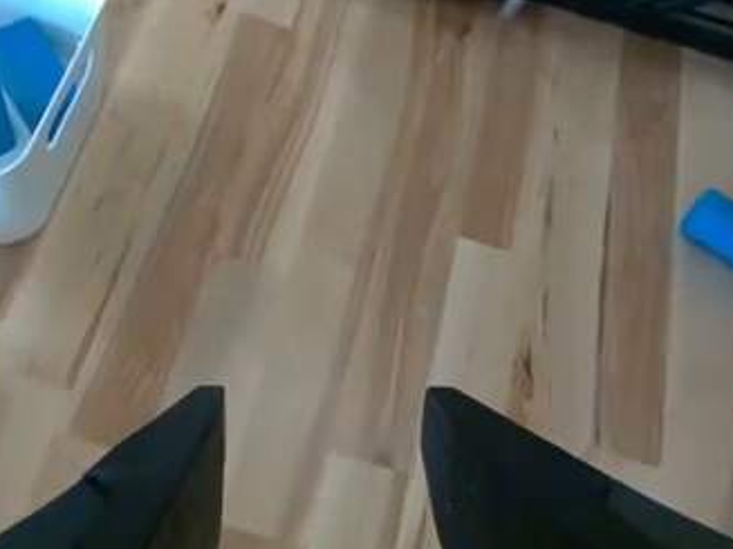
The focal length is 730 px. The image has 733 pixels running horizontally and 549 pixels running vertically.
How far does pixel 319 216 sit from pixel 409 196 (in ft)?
0.19

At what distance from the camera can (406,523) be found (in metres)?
0.36

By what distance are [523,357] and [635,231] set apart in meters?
0.12

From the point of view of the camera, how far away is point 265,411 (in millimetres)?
367

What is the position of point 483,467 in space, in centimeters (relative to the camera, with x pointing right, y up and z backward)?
(1.3, -2.2, -8.5)

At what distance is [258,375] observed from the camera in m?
0.37

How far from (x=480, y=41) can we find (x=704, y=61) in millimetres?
163

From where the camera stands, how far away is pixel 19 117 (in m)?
0.39

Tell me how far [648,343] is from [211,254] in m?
0.25

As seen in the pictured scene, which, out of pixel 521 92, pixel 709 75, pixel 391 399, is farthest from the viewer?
pixel 709 75

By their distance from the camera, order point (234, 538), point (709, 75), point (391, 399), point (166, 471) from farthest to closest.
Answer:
point (709, 75), point (391, 399), point (234, 538), point (166, 471)

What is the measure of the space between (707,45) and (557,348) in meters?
0.26

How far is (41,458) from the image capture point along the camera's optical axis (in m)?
0.33

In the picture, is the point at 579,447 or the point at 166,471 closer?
the point at 166,471

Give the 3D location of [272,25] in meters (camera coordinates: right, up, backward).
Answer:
(-0.061, 0.160, -0.467)

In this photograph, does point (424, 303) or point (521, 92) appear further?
point (521, 92)

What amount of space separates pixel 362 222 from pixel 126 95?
0.16 metres

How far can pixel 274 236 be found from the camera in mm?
407

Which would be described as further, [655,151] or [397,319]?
[655,151]

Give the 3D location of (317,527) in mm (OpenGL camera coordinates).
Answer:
(-24, -124, -350)

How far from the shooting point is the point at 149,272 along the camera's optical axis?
380 millimetres

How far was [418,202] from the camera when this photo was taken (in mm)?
438

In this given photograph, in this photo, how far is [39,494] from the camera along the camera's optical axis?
0.32 m
